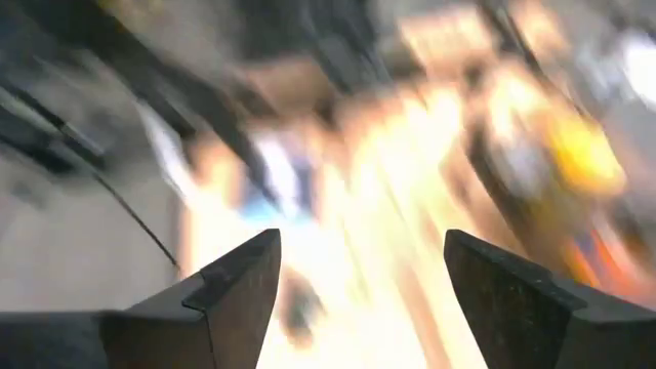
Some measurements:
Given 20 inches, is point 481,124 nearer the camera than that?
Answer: Nope.
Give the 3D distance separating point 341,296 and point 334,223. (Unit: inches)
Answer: 5 inches.
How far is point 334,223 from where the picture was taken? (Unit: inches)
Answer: 23 inches.
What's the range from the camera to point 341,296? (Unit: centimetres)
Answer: 51 centimetres.
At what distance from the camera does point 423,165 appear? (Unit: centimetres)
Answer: 64 centimetres.
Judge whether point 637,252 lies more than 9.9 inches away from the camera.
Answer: Yep.
